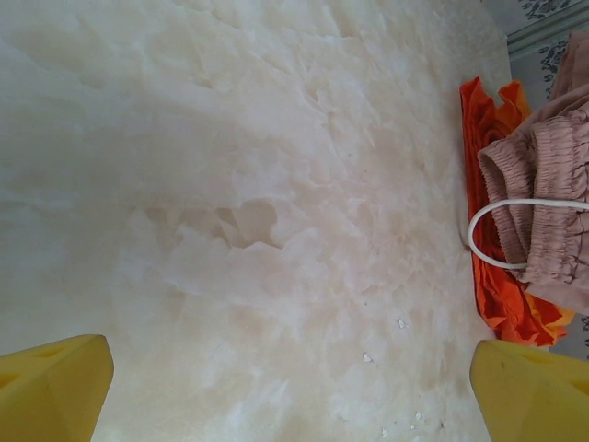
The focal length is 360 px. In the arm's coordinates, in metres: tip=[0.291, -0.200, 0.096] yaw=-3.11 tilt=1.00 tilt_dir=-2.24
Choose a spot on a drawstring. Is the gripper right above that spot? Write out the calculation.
Drawstring: pixel (553, 203)
Where the gripper would land: (151, 338)
Offset right in the image ≈ 0.307 m
Offset up in the image ≈ 0.107 m
Image right, in the arm's axes = (cos(yaw), sin(yaw)) = (cos(-3.11), sin(-3.11)) = (-1.000, -0.032)
Image up, in the arm's axes = (-sin(yaw), cos(yaw)) = (0.032, -1.000)
Move = offset right × image right + offset up × image up = 0.307 × (-1.000, -0.032) + 0.107 × (0.032, -1.000) = (-0.304, -0.117) m
Target = tip + move = (0.291, -0.200) + (-0.304, -0.117) = (-0.013, -0.317) m
Distance to move = √((-0.304)² + (-0.117)²) = 0.326 m
Lined up (within 0.02 m)? 0.326 ≥ 0.02, so no
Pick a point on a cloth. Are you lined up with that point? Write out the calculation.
Cloth: pixel (520, 318)
Where the gripper would land: (151, 338)
Offset right in the image ≈ 0.398 m
Offset up in the image ≈ 0.008 m
Image right, in the arm's axes = (cos(yaw), sin(yaw)) = (cos(-3.11), sin(-3.11)) = (-1.000, -0.032)
Image up, in the arm's axes = (-sin(yaw), cos(yaw)) = (0.032, -1.000)
Move = offset right × image right + offset up × image up = 0.398 × (-1.000, -0.032) + 0.008 × (0.032, -1.000) = (-0.398, -0.021) m
Target = tip + move = (0.291, -0.200) + (-0.398, -0.021) = (-0.107, -0.221) m
Distance to move = √((-0.398)² + (-0.021)²) = 0.399 m
Lined up (within 0.02 m)? 0.399 ≥ 0.02, so no
